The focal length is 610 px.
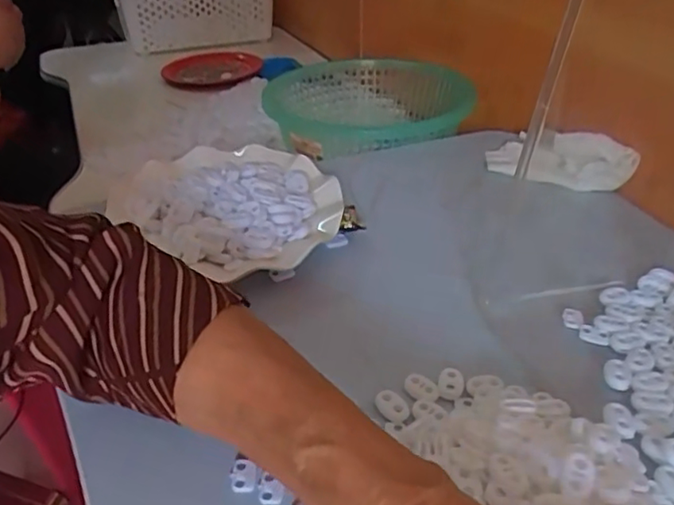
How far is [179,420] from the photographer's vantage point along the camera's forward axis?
295 millimetres

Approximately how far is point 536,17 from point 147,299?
543 millimetres

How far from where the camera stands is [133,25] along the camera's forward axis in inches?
48.80

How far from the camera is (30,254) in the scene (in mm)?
274

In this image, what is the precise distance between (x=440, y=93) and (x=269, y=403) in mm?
617

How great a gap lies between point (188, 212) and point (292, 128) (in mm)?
241

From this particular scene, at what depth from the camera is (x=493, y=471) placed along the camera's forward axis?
0.942 ft

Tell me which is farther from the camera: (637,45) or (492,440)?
(637,45)

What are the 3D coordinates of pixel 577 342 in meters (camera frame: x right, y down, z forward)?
(0.152, 0.057, 0.385)

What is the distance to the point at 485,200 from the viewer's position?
558 millimetres

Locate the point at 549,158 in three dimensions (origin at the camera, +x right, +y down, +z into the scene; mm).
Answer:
(197, -87, 563)

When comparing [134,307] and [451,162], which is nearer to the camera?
[134,307]

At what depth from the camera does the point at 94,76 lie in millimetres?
1090

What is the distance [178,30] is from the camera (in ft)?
4.00

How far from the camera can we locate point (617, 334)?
385 millimetres

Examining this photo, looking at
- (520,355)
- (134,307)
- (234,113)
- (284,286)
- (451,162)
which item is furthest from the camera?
(234,113)

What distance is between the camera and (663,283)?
0.42 m

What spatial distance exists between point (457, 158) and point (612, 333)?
0.906ft

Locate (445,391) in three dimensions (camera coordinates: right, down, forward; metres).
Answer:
(0.064, 0.082, 0.356)

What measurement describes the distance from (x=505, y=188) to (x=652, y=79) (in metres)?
0.23

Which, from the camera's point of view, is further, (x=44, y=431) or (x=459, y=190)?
(x=44, y=431)

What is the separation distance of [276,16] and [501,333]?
144.6 centimetres

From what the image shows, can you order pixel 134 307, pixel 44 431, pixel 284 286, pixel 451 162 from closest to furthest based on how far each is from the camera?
1. pixel 134 307
2. pixel 284 286
3. pixel 451 162
4. pixel 44 431
